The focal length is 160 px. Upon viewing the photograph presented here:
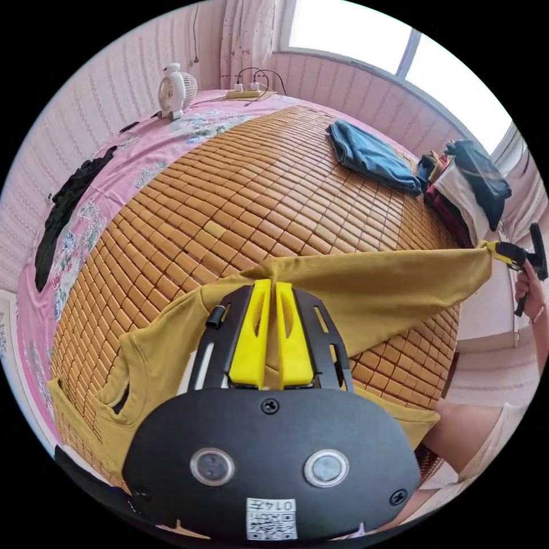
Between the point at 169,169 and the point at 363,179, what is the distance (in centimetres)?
57.9

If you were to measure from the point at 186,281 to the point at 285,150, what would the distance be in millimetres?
459

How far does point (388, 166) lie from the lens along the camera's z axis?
359mm

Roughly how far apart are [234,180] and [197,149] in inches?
9.29

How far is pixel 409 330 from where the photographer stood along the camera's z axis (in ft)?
0.881

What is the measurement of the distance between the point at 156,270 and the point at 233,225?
17.6 centimetres

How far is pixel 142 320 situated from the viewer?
0.233m

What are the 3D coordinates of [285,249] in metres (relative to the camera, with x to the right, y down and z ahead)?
(0.016, -0.056, 0.300)

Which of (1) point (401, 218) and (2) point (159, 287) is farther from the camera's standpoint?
(1) point (401, 218)

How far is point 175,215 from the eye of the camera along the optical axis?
30.3 cm

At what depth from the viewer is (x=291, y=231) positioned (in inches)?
12.25

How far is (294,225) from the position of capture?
0.316 m

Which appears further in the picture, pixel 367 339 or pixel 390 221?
pixel 390 221

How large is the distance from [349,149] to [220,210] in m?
0.415

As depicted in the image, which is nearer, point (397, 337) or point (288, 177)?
point (397, 337)

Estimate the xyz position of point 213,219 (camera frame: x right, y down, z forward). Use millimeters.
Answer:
(-133, -126, 309)

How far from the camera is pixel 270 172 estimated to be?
362mm

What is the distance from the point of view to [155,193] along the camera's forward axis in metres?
0.317

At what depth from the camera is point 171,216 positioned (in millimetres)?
302

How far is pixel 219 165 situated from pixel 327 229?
33.2cm

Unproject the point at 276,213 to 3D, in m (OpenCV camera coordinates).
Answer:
(-0.002, -0.139, 0.321)
